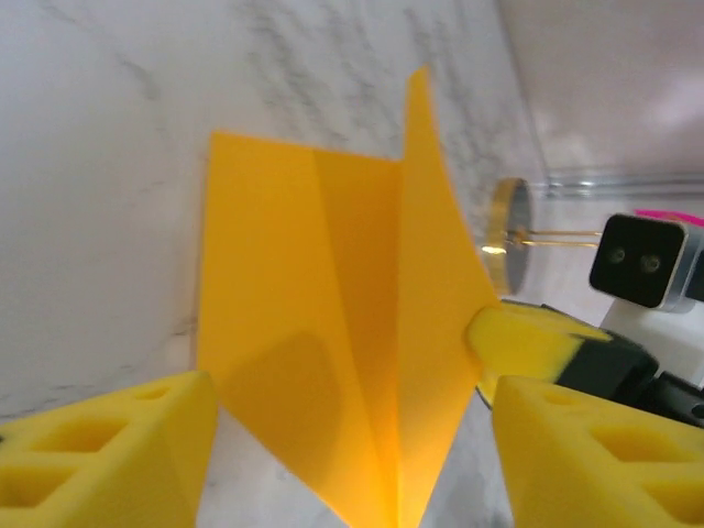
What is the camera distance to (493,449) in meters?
0.620

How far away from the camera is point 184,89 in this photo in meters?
0.171

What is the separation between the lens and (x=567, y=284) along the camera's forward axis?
0.770 m

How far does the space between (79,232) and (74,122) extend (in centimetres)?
3.6

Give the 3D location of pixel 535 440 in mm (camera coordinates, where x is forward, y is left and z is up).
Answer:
(75, -32, -31)

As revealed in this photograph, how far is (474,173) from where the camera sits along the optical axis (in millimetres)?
461

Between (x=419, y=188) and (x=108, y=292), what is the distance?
0.116 meters

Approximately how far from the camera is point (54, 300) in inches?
5.46

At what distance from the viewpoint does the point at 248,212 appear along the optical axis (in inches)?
7.57

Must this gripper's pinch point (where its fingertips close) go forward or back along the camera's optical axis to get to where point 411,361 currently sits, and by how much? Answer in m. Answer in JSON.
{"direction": "forward", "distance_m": 0.070}

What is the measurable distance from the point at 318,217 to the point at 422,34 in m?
0.217

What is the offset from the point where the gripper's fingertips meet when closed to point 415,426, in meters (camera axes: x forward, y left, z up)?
(0.079, -0.025, -0.037)

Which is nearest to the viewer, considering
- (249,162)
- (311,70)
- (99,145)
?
(99,145)

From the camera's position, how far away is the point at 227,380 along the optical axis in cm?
19.1

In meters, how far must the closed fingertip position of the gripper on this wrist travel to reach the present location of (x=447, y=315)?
0.081

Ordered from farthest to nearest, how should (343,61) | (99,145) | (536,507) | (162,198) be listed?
(343,61), (162,198), (99,145), (536,507)

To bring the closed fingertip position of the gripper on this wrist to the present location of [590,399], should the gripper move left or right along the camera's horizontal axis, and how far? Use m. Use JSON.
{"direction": "right", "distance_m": 0.043}

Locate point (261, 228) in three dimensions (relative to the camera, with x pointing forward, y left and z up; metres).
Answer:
(0.195, 0.040, 0.015)

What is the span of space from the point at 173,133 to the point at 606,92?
0.612 metres

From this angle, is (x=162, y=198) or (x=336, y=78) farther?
(x=336, y=78)

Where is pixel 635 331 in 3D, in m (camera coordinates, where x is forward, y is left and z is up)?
(0.209, -0.139, -0.034)

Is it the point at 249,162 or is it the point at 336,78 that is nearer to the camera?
the point at 249,162

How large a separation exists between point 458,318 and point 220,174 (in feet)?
0.383

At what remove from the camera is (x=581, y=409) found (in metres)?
0.073

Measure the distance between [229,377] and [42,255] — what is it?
8.9 centimetres

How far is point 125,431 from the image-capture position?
66 millimetres

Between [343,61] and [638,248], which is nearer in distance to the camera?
[638,248]
